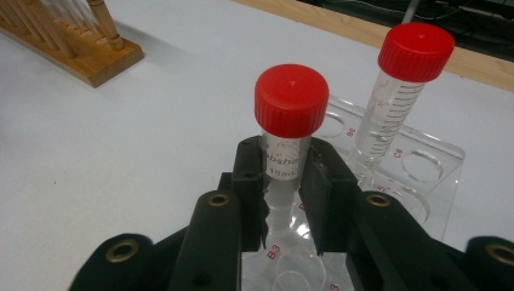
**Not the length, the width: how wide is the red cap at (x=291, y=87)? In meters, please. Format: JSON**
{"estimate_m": 0.017}

